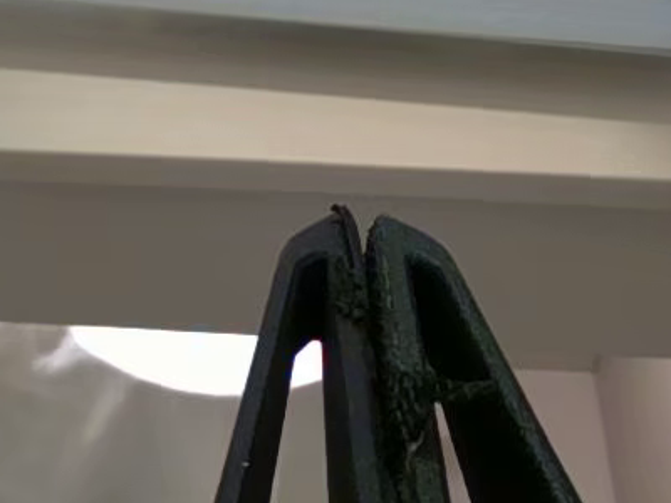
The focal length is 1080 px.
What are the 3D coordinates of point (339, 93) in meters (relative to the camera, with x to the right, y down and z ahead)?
(0.001, -0.061, 0.433)

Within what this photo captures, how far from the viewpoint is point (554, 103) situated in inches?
17.05

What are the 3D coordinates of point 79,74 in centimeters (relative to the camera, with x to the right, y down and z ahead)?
(-10.2, -7.0, 43.8)

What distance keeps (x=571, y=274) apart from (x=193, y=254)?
0.148m

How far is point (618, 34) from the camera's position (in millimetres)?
419

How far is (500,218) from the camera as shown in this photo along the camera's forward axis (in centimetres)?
41.6

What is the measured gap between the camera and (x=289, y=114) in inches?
16.64

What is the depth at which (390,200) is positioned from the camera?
16.15 inches

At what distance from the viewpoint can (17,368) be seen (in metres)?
0.675

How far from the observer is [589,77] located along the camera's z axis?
44.5 centimetres

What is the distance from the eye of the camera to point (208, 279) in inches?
17.51

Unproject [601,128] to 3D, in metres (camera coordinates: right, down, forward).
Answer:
(0.099, -0.046, 0.423)

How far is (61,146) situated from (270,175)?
0.078m

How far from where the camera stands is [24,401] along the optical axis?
2.236ft

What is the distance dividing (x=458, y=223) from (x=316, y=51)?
96 mm
